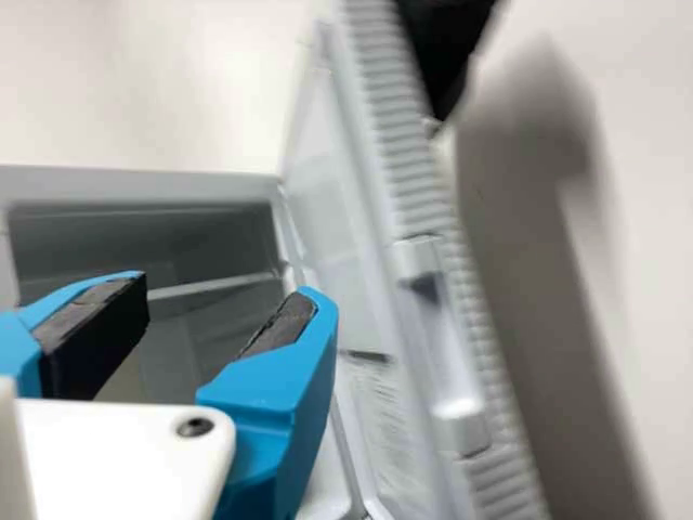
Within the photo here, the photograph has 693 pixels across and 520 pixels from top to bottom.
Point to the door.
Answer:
(406, 261)

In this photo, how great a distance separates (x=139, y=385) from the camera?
1.067 feet

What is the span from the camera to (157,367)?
1.088 feet
